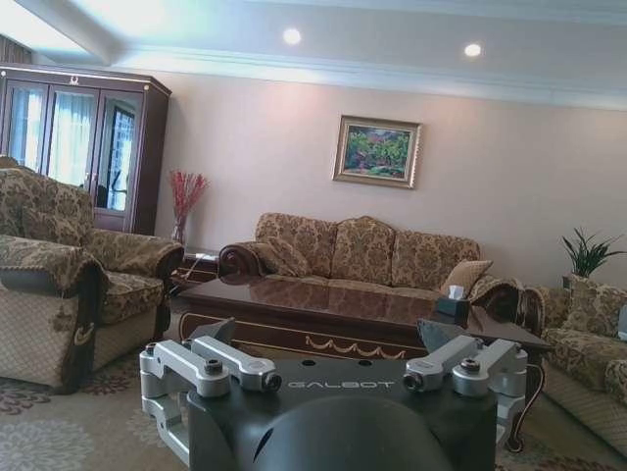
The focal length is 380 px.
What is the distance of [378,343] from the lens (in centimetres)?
174.3

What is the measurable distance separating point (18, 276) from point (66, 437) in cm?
65.7

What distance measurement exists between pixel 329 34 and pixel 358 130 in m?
0.897

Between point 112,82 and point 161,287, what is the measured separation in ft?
7.797

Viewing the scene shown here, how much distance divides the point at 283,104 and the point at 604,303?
3116mm

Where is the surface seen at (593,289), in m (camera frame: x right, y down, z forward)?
(1.765, 0.321, 2.357)

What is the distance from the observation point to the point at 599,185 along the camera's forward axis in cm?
358.7

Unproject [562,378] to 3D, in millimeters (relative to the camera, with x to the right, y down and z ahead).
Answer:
(1446, 797, 2163)

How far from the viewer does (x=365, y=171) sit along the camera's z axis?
3.793 m

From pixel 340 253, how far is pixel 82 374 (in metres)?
2.253

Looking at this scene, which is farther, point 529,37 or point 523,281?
point 523,281

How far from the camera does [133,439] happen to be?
1.462m

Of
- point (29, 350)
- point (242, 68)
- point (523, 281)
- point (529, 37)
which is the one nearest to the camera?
point (29, 350)

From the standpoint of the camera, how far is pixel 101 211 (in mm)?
3678

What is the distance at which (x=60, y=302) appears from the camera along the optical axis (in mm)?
1620

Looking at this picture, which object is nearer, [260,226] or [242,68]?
[260,226]

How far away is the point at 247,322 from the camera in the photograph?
1.798 m

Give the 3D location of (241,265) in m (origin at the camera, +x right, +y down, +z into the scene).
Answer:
(-0.525, 0.212, 2.998)

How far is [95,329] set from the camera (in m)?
1.816

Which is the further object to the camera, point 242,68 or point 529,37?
point 242,68

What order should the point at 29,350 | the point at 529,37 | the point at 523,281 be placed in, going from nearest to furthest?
1. the point at 29,350
2. the point at 529,37
3. the point at 523,281

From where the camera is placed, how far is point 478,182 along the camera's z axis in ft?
12.118

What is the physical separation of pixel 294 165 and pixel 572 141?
105.11 inches
